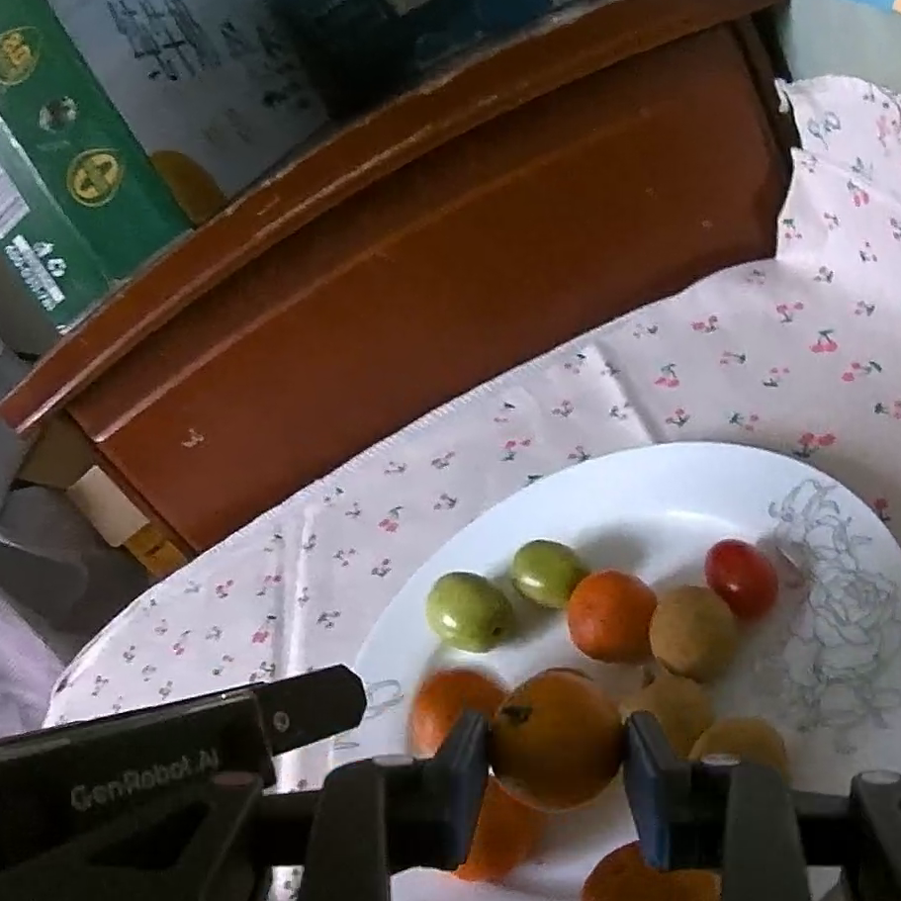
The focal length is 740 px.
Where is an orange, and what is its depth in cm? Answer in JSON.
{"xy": [608, 606], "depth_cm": 22.8}
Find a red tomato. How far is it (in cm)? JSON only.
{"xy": [740, 575], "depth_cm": 21.8}
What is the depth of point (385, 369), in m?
0.390
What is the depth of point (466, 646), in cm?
26.4
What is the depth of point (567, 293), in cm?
37.7
